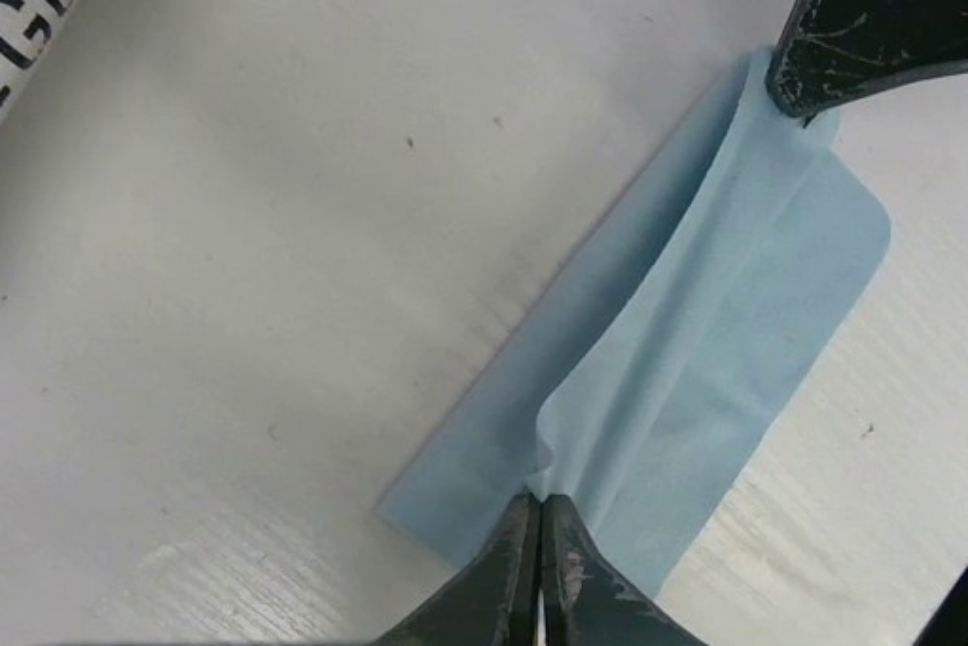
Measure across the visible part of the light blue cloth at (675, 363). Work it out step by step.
Physical span ≈ 6.2 cm
Endpoints: (562, 274), (764, 433)
Span in pixels = √((764 - 562)² + (433 - 274)²) = 257 px
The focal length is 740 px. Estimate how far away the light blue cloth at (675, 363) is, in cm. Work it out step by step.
Depth = focal length · physical span / span in pixels = 740 · 6.2 / 257 = 17.9 cm
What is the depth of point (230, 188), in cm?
15.7
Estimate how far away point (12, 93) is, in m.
0.113
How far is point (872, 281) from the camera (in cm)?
18.7
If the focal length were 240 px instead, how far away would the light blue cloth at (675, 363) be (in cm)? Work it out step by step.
Depth = focal length · physical span / span in pixels = 240 · 6.2 / 257 = 5.8 cm
